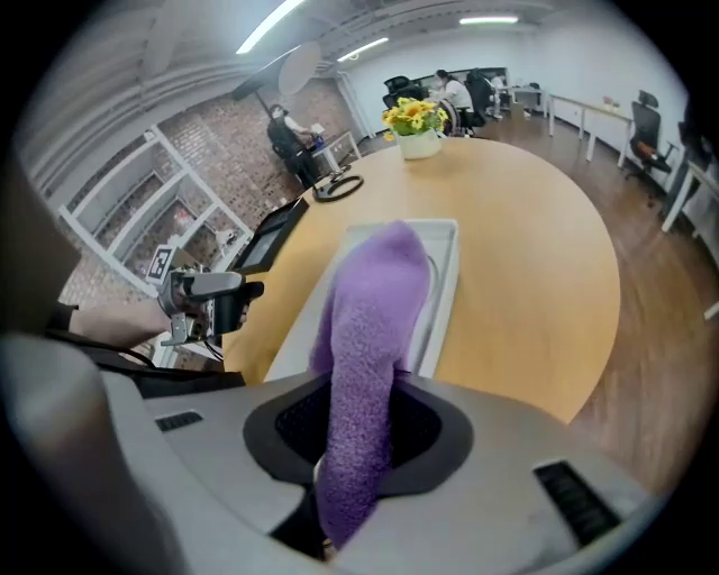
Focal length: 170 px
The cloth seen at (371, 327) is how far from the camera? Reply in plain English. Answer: Roughly 8.3cm.
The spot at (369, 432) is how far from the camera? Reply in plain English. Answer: Roughly 6.4cm.
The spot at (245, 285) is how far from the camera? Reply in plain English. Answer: Roughly 25.0cm.
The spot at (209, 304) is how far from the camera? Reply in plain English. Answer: Roughly 23.0cm.
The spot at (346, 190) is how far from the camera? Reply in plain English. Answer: Roughly 50.8cm.
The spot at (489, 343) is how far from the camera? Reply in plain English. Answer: Roughly 14.4cm.
